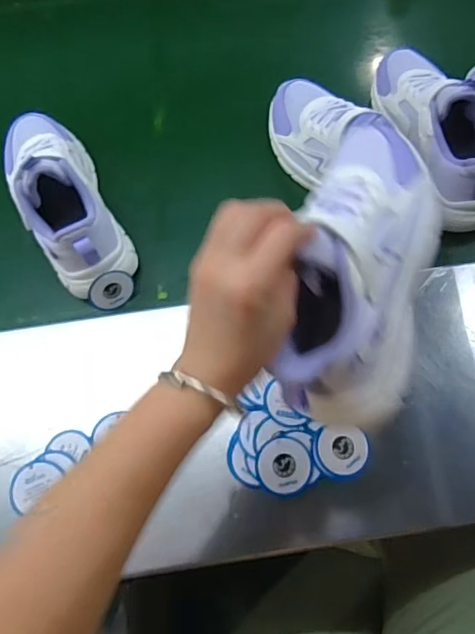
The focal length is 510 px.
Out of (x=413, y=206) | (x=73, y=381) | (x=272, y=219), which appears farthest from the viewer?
(x=73, y=381)

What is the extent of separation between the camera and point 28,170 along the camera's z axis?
19.27 inches

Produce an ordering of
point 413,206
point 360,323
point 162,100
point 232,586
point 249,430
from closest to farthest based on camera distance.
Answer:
point 360,323 < point 413,206 < point 249,430 < point 162,100 < point 232,586

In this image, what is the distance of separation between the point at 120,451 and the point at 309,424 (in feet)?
0.661

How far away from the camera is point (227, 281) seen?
0.288m

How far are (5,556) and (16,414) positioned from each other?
0.225 metres

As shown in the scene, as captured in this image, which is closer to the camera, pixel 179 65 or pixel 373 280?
pixel 373 280

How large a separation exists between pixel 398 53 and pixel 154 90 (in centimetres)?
30.7

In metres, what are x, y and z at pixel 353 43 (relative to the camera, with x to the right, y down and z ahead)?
(0.157, -0.369, 0.661)

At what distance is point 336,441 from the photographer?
457mm

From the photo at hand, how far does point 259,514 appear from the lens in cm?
60.7

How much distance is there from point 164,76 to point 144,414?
511mm

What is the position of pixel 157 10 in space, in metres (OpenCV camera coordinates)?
(-0.111, -0.427, 0.700)

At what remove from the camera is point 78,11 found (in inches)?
28.91

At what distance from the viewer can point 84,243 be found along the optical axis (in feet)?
1.581

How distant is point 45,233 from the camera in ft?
1.716

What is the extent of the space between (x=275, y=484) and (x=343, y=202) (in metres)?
0.241

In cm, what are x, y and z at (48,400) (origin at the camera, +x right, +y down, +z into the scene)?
(-17.9, 7.8, 51.5)

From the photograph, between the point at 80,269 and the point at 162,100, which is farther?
the point at 162,100

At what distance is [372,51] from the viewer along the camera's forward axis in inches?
25.76

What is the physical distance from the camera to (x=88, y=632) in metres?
0.310

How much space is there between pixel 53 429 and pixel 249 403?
0.185 metres

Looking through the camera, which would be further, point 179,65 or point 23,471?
point 179,65
